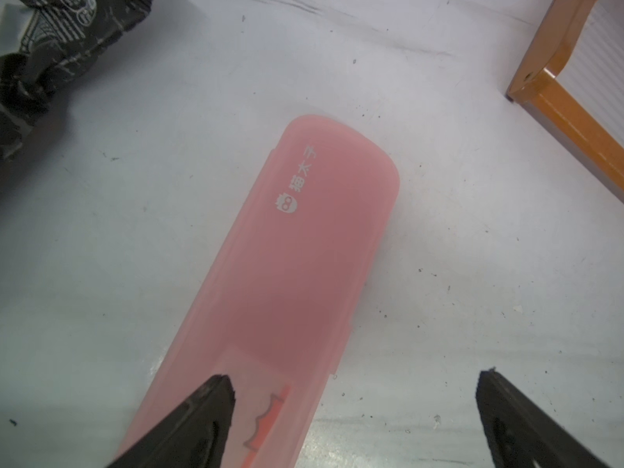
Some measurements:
The pink case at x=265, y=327: still ahead of the fingertips after they advance 10 centimetres in the direction they face?
Answer: No.
Measure the sideways offset of the pink case from the jaws.
Answer: Estimate: 4.4 centimetres to the left.
